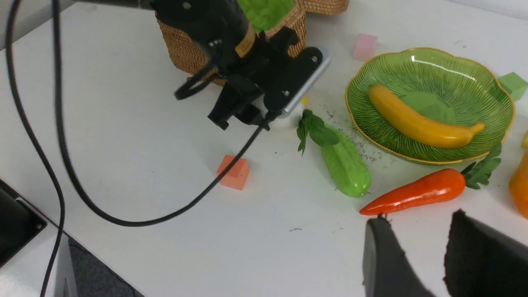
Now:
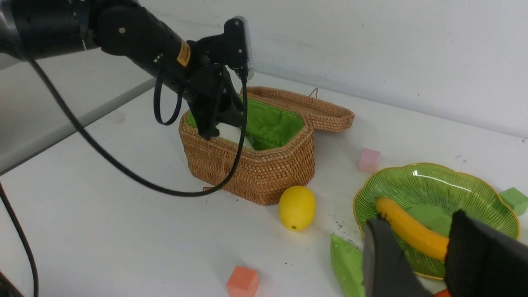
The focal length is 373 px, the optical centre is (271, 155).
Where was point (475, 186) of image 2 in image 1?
[474, 71]
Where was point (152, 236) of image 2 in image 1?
[137, 130]
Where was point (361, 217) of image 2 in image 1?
[353, 106]
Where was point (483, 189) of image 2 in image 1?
[481, 74]
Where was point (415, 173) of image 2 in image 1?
[412, 59]
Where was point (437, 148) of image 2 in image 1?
[438, 33]
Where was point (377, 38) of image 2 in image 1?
out of view
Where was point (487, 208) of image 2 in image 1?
[483, 94]
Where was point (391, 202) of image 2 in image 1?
[384, 90]
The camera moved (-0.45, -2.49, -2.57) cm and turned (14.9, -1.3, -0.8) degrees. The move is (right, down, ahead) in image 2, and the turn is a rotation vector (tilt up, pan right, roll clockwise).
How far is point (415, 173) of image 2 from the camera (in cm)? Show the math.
In image 1: (412, 59)
Lens distortion: small
With the camera's turn undone = (412, 59) rotated by (-14.9, 1.3, 0.8) degrees = (418, 160)
Disparity in y = 160 - 173 = -13 px
Pixels from centre = 160 - 155 = 5 px
Depth = (focal length * move down - pixels from centre * move ahead) / disparity = (373 * (-2.49) - 5 * (-2.57)) / (-13) = (-928.77 - (-12.85)) / (-13) = -915.92 / (-13) = 70.5 cm
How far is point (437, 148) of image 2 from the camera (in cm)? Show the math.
In image 1: (438, 33)
Lens distortion: small
With the camera's turn undone = (438, 33) rotated by (-14.9, 1.3, 0.8) degrees = (441, 136)
Disparity in y = 136 - 148 = -12 px
Pixels from centre = 136 - 155 = -19 px
Depth = (focal length * move down - pixels from centre * move ahead) / disparity = (373 * (-2.49) - (-19) * (-2.57)) / (-12) = (-928.77 - 48.83) / (-12) = -977.6 / (-12) = 81.5 cm
